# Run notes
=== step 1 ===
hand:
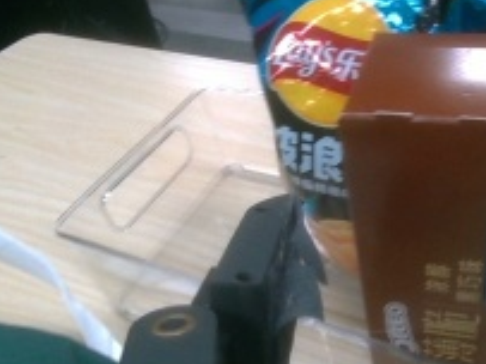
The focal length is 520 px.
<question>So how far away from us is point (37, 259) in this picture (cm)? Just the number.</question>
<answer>32.2</answer>
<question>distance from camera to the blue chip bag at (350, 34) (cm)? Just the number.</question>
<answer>21.7</answer>
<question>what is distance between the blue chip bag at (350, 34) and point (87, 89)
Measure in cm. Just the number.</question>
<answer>43.5</answer>
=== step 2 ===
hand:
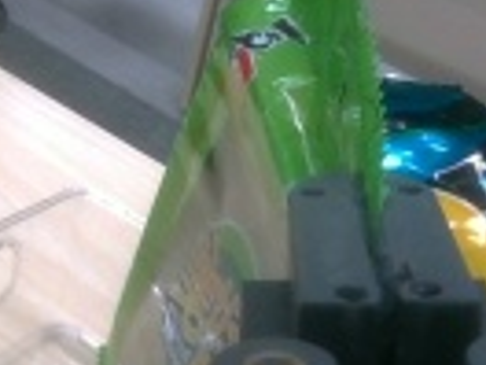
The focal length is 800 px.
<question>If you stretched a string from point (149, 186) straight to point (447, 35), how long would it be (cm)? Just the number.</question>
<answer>114.8</answer>
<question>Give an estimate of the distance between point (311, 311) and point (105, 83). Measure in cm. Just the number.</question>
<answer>191.5</answer>
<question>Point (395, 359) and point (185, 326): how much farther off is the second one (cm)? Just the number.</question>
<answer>9.7</answer>
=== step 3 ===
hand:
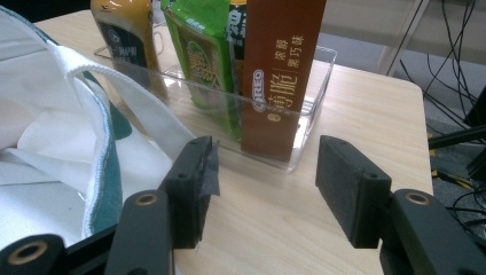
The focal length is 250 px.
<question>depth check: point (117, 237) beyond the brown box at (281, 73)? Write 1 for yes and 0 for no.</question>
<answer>0</answer>
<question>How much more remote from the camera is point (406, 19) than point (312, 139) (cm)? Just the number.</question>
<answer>96.6</answer>
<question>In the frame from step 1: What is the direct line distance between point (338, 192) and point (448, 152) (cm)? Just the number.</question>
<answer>11.4</answer>
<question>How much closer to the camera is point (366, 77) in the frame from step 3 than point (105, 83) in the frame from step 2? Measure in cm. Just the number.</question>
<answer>151.7</answer>
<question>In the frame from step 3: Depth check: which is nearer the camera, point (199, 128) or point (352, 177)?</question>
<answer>point (352, 177)</answer>
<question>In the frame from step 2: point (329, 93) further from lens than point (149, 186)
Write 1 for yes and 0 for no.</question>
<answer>0</answer>
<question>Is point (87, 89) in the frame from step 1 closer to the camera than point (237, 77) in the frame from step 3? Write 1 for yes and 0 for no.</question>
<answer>0</answer>
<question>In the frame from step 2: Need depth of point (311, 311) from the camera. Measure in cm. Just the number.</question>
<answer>7.8</answer>
